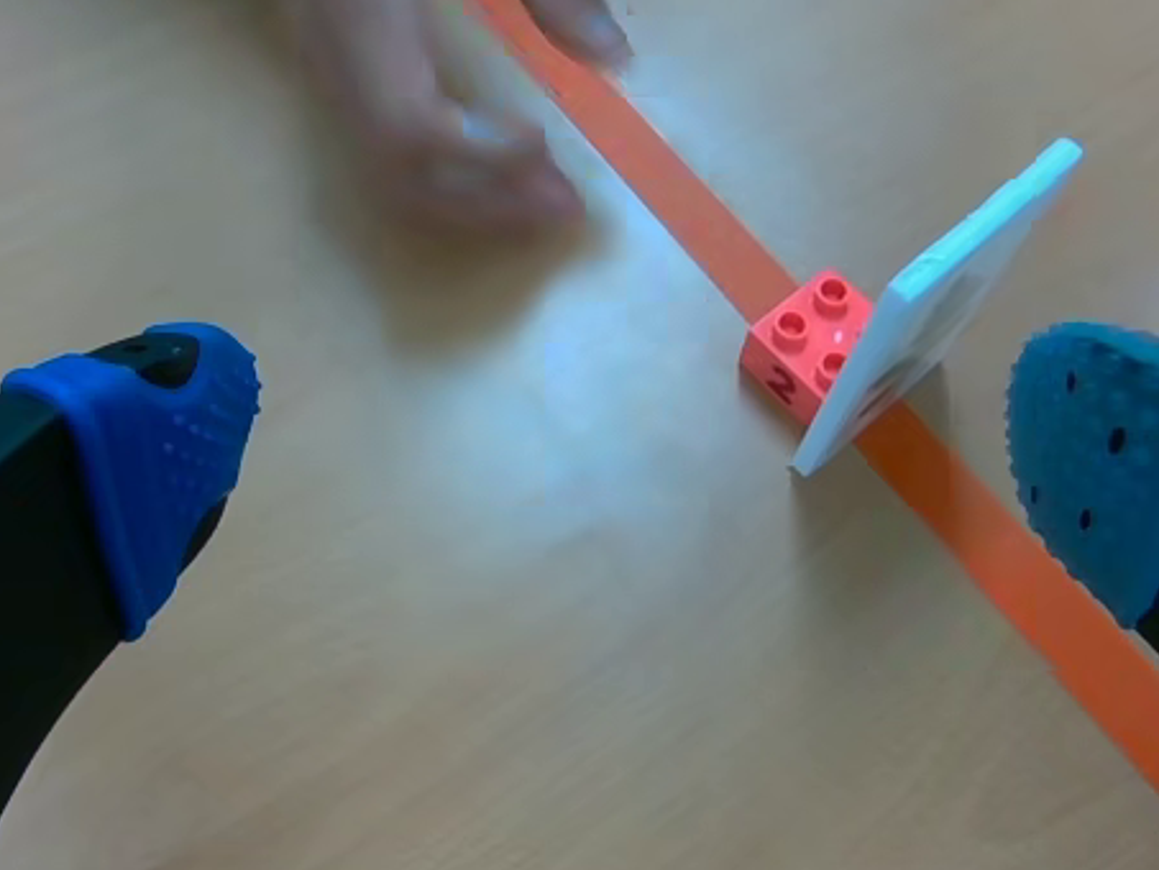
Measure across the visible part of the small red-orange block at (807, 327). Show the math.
Real span: about 3.6 cm
Edges: (770, 393), (839, 273)
Span in the image = sqrt((839 - 770)^2 + (393 - 273)^2) = 138 px
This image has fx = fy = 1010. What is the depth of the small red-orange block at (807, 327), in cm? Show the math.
Depth = focal length * real span / span in the image = 1010 * 3.6 / 138 = 26.3 cm
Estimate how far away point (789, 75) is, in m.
0.321
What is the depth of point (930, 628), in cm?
24.3
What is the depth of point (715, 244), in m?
0.293
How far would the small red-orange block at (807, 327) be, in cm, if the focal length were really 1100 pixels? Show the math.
Depth = focal length * real span / span in the image = 1100 * 3.6 / 138 = 28.7 cm
